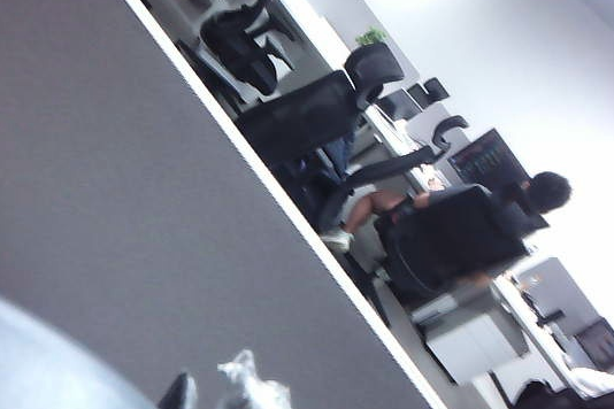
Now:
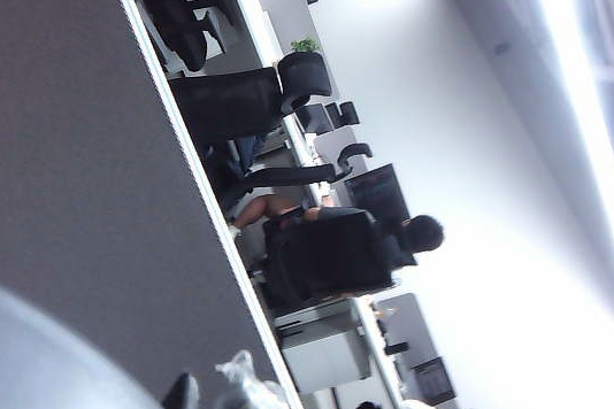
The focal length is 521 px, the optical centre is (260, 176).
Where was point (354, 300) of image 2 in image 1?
[491, 278]
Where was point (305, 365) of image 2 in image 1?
[455, 356]
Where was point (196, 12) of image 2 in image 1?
[256, 40]
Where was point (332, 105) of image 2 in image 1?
[415, 86]
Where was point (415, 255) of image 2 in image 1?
[545, 216]
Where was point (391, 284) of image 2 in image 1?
[527, 253]
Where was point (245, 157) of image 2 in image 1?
[338, 162]
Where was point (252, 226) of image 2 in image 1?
[363, 228]
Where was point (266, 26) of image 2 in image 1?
[326, 31]
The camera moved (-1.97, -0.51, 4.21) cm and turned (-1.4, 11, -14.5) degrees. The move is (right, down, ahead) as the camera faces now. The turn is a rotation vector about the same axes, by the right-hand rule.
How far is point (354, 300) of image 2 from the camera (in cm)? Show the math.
In image 1: (491, 278)
Lens distortion: small
Without the rotation = (491, 278) rotated by (1.4, -11, 14.5) degrees = (351, 298)
Shift in x = 351 - 354 = -3 px, too small to triangulate
Depth ~ 369.7 cm
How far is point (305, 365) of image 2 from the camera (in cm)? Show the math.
In image 1: (455, 356)
Lens distortion: small
Without the rotation = (455, 356) rotated by (1.4, -11, 14.5) degrees = (301, 363)
Shift in x = 301 - 305 = -4 px, too small to triangulate
Depth ~ 382.0 cm
